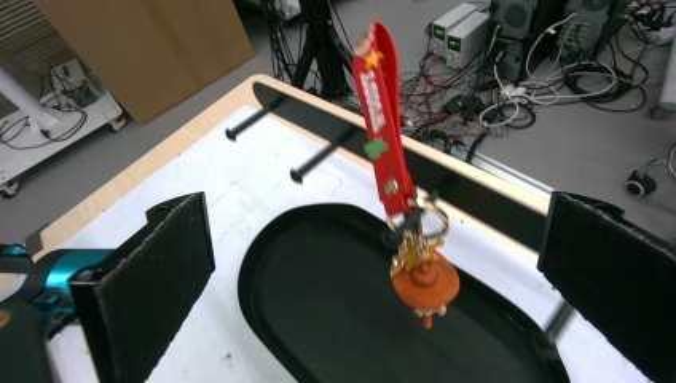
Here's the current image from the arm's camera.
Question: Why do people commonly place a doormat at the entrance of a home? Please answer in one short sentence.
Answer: A doormat allows people to wipe dirt and moisture from their shoes before entering.

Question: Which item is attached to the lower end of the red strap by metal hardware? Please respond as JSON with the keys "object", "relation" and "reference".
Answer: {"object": "orange charm", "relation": "attached below", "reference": "red strap"}

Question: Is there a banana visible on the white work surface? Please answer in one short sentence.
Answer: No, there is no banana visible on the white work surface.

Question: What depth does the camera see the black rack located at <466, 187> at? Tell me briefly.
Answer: Roughly 0.15 metres.

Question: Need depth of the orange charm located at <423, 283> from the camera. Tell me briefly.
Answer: 0.19 metres or so.

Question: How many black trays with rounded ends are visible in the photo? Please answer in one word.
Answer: One

